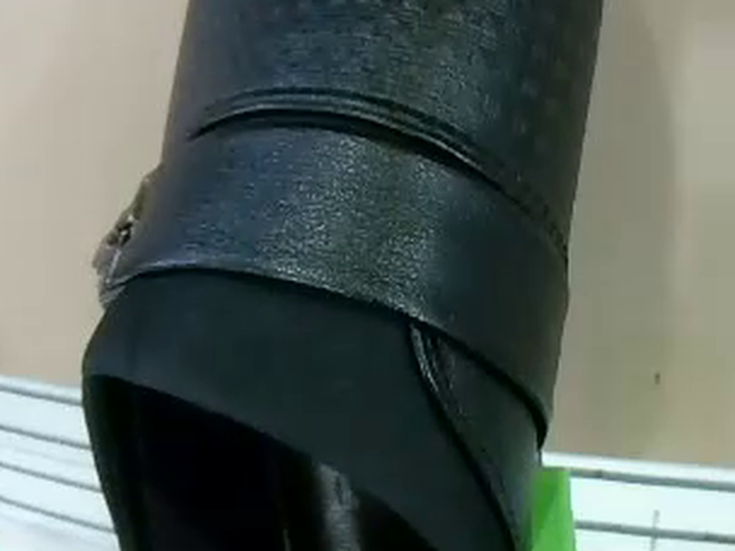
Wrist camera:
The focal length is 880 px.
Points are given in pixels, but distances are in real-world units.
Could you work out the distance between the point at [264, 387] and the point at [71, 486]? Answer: 52.2 cm
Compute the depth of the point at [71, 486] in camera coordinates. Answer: 56.6 cm
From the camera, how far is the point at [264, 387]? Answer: 9.8 cm
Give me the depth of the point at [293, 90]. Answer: 11.2 cm
